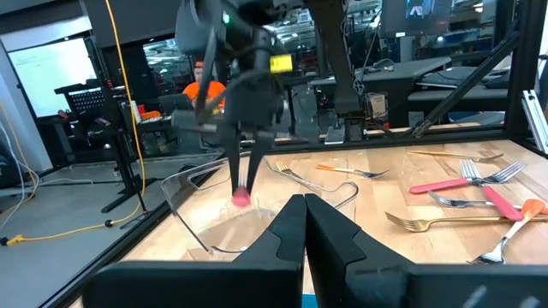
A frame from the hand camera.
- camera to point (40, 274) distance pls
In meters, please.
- Close to 1.881 meters.
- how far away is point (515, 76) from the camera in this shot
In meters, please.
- I'd estimate 0.609 meters.
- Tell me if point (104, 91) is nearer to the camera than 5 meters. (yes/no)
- yes
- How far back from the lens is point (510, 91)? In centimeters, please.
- Estimated at 62.8 centimeters.
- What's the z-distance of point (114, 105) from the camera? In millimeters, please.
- Around 2170 millimeters.
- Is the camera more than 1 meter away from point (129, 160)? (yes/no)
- yes
